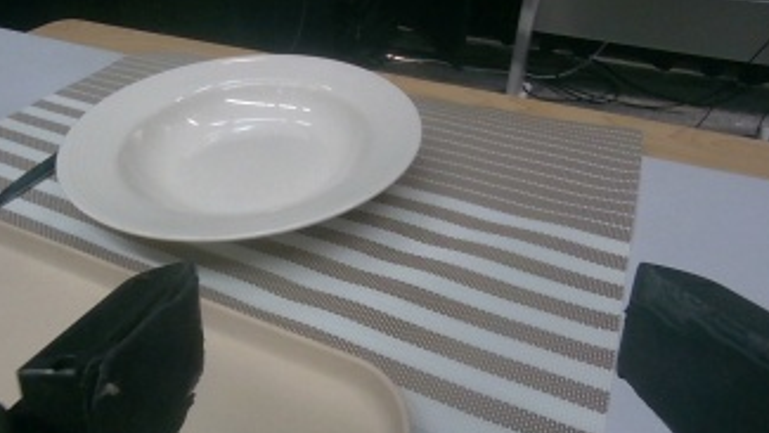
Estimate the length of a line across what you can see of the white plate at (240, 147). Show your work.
Real span ≈ 20.5 cm
Opposite edges: (57, 168), (419, 128)
Apparent span = √((419 - 57)² + (168 - 128)²) = 364 px
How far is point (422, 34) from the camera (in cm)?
191.6
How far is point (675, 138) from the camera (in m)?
0.399
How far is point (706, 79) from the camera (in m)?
1.826
